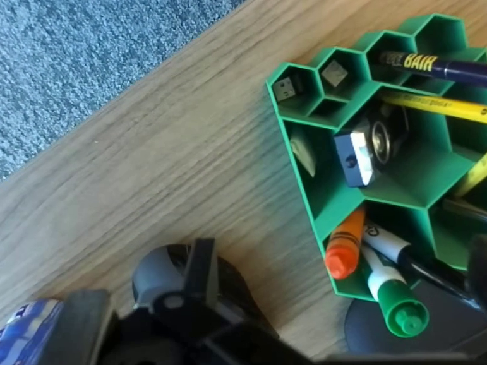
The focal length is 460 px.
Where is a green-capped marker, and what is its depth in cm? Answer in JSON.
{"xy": [405, 314], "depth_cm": 19.4}
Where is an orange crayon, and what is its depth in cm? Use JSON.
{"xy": [341, 258], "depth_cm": 19.5}
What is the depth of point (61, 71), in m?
0.98
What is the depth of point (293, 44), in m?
0.27
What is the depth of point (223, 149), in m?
0.29
